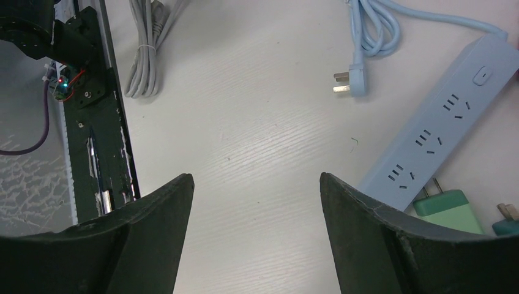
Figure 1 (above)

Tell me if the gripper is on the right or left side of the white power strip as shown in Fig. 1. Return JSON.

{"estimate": "left"}

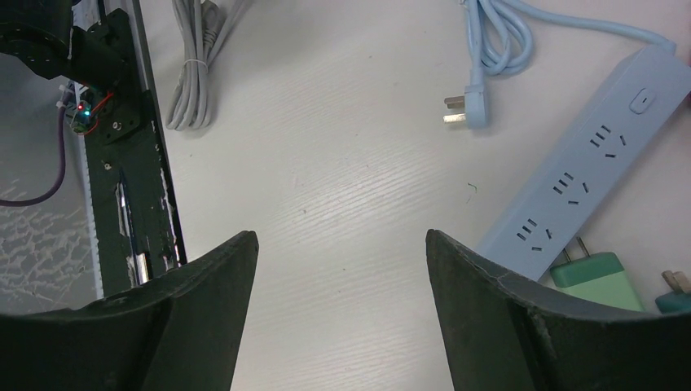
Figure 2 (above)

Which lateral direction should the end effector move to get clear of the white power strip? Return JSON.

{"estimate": "left"}

